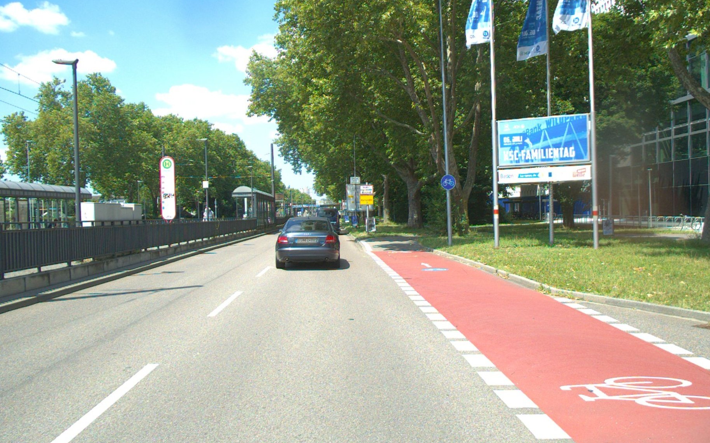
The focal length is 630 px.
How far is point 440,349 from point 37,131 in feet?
243

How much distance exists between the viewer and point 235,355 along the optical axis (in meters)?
6.90

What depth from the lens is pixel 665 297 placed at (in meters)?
10.2

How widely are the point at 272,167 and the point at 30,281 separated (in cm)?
5736

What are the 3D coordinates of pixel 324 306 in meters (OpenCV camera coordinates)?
(-0.52, 1.35, 10.54)

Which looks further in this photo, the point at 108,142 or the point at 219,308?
the point at 108,142

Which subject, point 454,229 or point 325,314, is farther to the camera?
point 454,229

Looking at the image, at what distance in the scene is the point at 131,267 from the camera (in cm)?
1694

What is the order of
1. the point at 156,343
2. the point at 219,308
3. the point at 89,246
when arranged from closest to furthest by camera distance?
the point at 156,343, the point at 219,308, the point at 89,246

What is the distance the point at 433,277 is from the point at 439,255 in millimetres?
7743

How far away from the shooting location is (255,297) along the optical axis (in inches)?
456

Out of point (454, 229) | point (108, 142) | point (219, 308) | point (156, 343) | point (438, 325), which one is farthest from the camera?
point (108, 142)

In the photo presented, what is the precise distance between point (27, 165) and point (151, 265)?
220 feet

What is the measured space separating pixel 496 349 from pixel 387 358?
1.30 meters

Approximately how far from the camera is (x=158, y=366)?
6390mm

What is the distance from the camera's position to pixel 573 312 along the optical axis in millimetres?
9628

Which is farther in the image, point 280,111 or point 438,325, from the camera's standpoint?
point 280,111

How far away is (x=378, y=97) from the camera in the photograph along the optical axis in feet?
137

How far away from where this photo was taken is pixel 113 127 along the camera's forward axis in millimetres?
76962

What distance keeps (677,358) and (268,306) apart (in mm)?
6202

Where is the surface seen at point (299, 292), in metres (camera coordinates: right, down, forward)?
(-1.09, 1.33, 12.35)

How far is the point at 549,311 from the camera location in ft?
32.3

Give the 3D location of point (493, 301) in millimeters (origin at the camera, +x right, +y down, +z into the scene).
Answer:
(2402, 1319, 10860)
